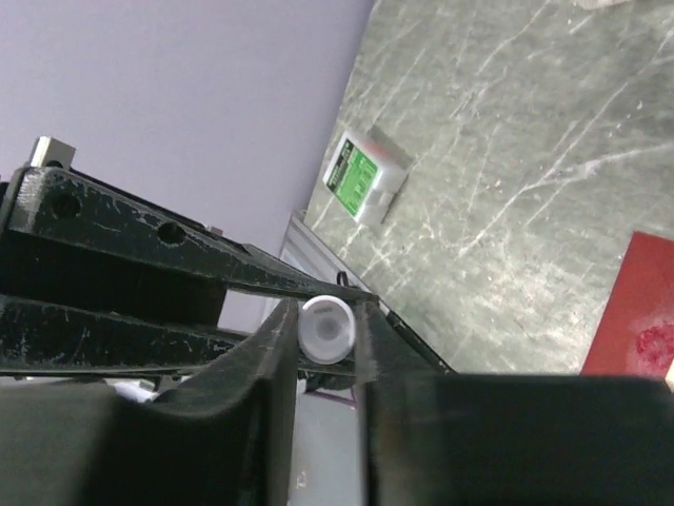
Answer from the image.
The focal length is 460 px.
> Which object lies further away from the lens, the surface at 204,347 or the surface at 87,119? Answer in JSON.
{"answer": "surface at 87,119"}
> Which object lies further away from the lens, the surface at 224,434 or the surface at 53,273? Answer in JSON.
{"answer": "surface at 53,273"}
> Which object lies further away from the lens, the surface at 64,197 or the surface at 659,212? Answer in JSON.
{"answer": "surface at 659,212"}
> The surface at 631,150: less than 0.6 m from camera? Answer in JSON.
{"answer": true}
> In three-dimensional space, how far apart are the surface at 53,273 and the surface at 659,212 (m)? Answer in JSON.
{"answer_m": 0.417}
